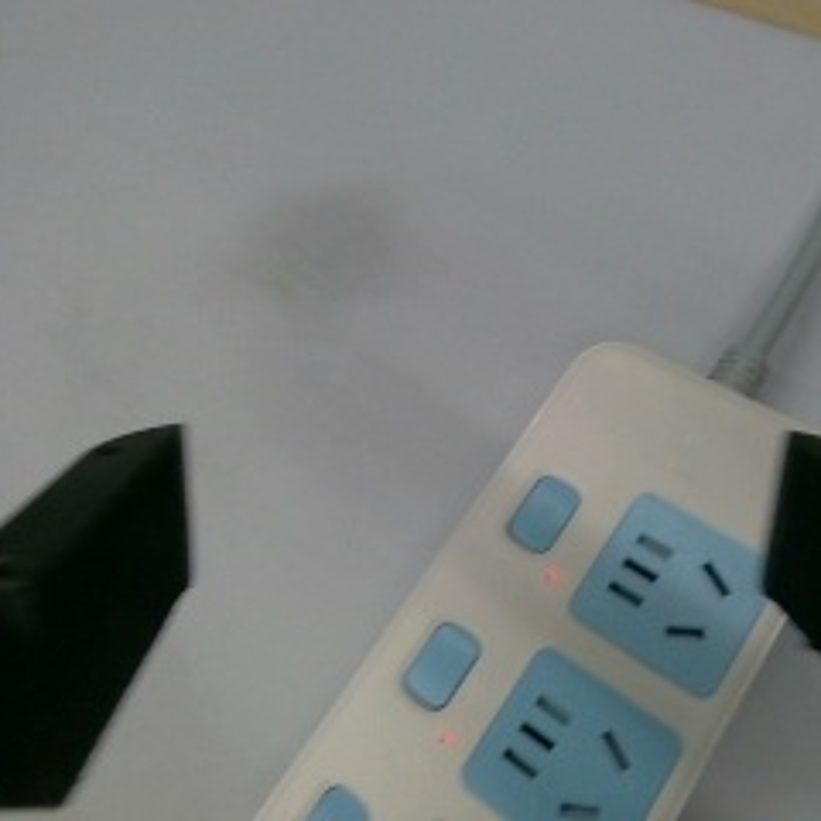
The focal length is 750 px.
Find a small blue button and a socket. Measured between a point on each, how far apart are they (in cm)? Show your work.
Small blue button: at (446, 658), depth ≈ 16.2 cm
Socket: at (668, 596), depth ≈ 16.0 cm
Offset in the image plane ≈ 5.0 cm
Depth offset = 16.2 - 16.0 = 0.2 cm
Straight-line distance = √(offset in the image plane² + depth offset²) = √(5.0² + 0.2²) = 5.0 cm
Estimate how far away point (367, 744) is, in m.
0.157
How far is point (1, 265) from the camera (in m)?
0.293
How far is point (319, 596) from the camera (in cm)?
20.3
